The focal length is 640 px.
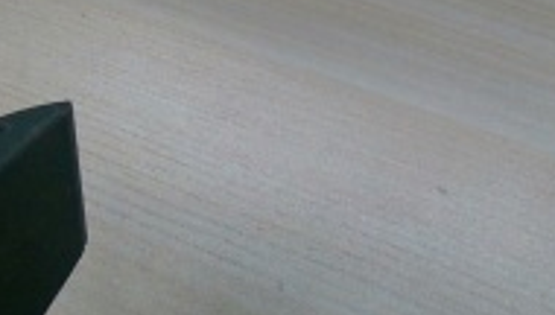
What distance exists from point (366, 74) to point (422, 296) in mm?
68

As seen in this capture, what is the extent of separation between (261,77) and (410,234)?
0.210ft

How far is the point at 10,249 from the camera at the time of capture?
76mm

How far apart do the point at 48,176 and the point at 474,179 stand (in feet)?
0.366

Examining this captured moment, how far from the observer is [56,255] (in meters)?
0.087

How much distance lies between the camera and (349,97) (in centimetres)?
17.9

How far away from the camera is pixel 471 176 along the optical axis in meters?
0.162

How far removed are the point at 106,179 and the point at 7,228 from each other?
96mm

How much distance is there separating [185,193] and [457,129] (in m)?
0.074

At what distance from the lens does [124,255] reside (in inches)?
6.22

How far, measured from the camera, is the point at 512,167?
0.162 m

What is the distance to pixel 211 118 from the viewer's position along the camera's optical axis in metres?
0.179

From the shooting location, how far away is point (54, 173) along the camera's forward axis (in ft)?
0.278

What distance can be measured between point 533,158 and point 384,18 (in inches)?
2.52

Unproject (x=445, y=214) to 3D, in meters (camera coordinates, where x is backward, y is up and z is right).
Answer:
(-0.157, -0.014, 0.042)

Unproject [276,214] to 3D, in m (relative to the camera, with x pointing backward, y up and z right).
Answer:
(-0.161, -0.014, 0.000)

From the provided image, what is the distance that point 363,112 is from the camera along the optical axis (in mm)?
176

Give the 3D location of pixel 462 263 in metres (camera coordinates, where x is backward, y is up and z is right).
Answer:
(-0.150, -0.025, 0.044)
